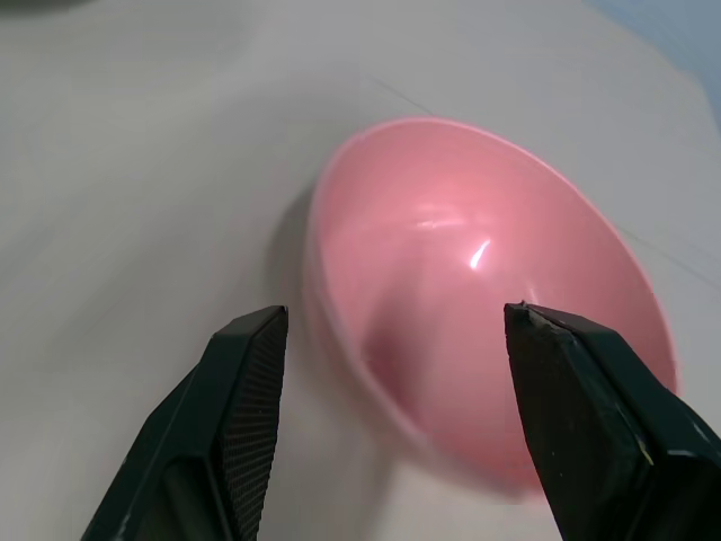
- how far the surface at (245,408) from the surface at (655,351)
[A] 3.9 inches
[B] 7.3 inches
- B
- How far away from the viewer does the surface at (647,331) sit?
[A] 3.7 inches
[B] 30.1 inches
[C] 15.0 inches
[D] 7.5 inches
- D
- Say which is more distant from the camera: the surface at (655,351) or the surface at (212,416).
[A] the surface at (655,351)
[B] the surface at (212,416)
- A
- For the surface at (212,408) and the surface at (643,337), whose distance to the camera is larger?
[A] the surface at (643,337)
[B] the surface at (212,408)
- A
